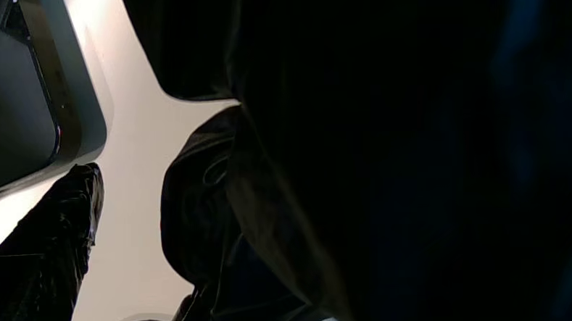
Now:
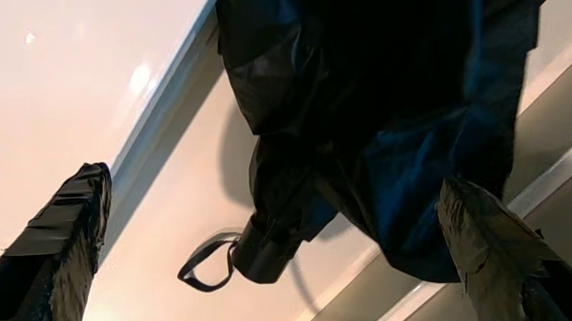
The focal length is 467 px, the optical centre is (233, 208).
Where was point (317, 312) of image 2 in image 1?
out of view
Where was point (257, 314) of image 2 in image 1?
out of view
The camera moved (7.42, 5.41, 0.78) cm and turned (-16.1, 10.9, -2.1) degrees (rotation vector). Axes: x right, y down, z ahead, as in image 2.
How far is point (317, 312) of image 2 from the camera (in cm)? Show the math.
Match in image 1: out of view, so can't triangulate
Depth by eye ≈ 37.9 cm
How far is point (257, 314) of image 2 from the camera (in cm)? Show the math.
Match in image 1: out of view, so can't triangulate
Depth by eye ≈ 39.2 cm
